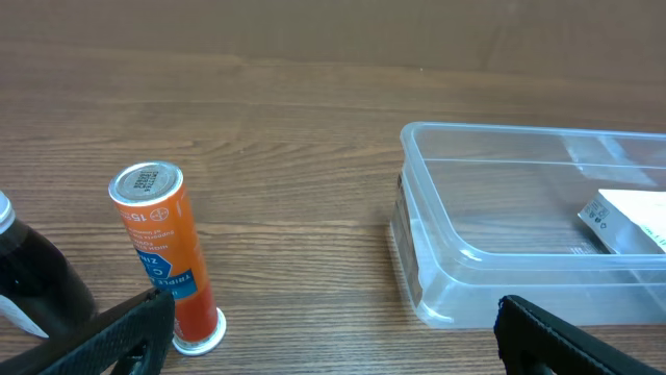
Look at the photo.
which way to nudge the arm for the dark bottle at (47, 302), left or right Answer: left
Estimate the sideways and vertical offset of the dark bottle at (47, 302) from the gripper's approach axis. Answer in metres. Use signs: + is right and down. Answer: (-0.151, 0.060)
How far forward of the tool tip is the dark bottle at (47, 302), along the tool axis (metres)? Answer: 0.061
